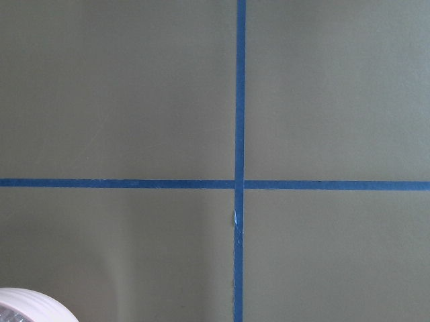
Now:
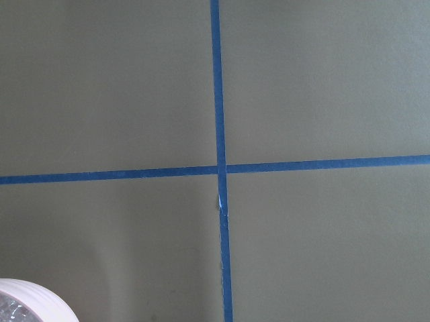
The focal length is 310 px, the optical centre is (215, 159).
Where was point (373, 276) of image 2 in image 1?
[390, 303]
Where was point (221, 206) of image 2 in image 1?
[236, 222]
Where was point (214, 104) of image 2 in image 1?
[235, 115]
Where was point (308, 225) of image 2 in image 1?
[326, 247]
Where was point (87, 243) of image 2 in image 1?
[96, 252]
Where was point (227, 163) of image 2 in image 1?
[245, 178]
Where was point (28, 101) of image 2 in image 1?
[40, 101]
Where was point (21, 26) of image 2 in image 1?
[36, 21]
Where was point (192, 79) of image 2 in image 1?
[213, 88]
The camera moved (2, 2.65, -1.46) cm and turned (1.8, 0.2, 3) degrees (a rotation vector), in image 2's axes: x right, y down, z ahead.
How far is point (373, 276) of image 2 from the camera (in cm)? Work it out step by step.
Same point in image 1: (390, 303)
Lens distortion: small
Without the rotation = (390, 303) rotated by (-1.8, -0.2, -3) degrees = (399, 305)
Shift in y = 305 − 276 = 29 px
Pixels from centre = 305 − 159 = 146 px
Depth = (focal length × move down − pixels from centre × move ahead) / shift = (310 × 2.65 − 146 × (-1.46)) / 29 = (821.5 − (-213.16)) / 29 = 1034.66 / 29 = 35.7 cm
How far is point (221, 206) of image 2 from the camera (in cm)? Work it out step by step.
Same point in image 1: (236, 222)
Lens distortion: small
Without the rotation = (236, 222) rotated by (-1.8, -0.2, -3) degrees = (239, 231)
Shift in y = 231 − 206 = 25 px
Pixels from centre = 231 − 159 = 72 px
Depth = (focal length × move down − pixels from centre × move ahead) / shift = (310 × 2.65 − 72 × (-1.46)) / 25 = (821.5 − (-105.12)) / 25 = 926.62 / 25 = 37.1 cm
